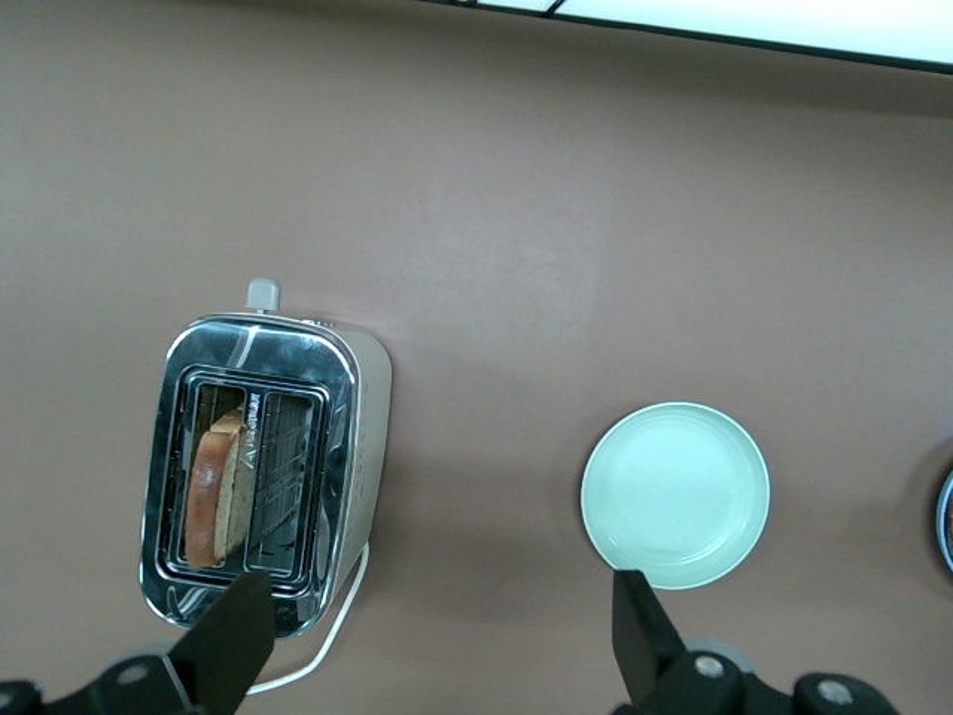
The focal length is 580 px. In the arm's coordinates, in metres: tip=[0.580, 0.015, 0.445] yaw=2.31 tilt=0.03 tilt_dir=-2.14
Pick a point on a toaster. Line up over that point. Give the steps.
Toaster: pixel (306, 383)
Going straight down, the gripper lands at: (475, 395)
Offset right in the picture: about -0.124 m
Offset up in the picture: about 0.033 m
Picture right, in the arm's axes = (cos(yaw), sin(yaw)) = (cos(2.31), sin(2.31)) = (-0.674, 0.739)
Picture up, in the arm's axes = (-sin(yaw), cos(yaw)) = (-0.739, -0.674)
Move = offset right * picture right + offset up * picture up = -0.124 * (-0.674, 0.739) + 0.033 * (-0.739, -0.674) = (0.059, -0.114) m
Target = tip + move = (0.580, 0.015) + (0.059, -0.114) = (0.639, -0.099) m
Distance to move = sqrt(0.059^2 + (-0.114)^2) = 0.128 m
Lined up to begin with (within 0.02 m)? 0.128 >= 0.02, so no
